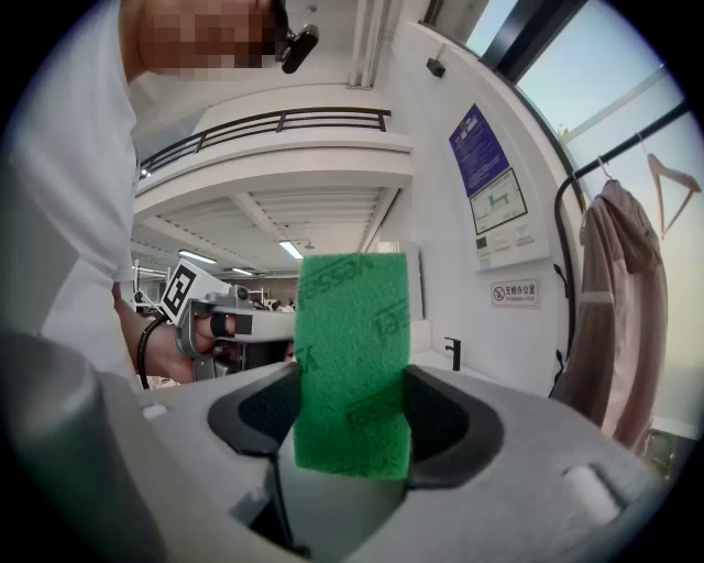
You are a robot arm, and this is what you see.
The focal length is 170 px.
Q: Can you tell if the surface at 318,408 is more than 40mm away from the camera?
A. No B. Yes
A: B. Yes
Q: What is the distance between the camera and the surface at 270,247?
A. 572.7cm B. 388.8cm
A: B. 388.8cm
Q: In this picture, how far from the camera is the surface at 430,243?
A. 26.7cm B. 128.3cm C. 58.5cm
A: B. 128.3cm
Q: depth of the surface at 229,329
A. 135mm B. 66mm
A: A. 135mm
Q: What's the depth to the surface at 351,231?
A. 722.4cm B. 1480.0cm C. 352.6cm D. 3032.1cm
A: C. 352.6cm
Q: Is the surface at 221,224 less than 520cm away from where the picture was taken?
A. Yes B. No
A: A. Yes
